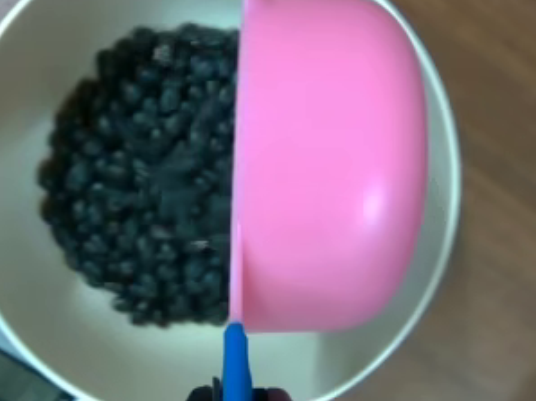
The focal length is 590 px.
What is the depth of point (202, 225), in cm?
24.2
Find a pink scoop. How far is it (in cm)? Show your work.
Position in the image: (330, 151)
Edges: (234, 156), (426, 162)
Span in pixels = sqrt((426 - 234)**2 + (162 - 156)**2) = 192 px
Physical span ~ 3.7 cm
Depth = focal length * physical span / span in pixels = 590 * 3.7 / 192 = 11.4 cm
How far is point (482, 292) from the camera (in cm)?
31.1
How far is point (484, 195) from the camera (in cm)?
31.1
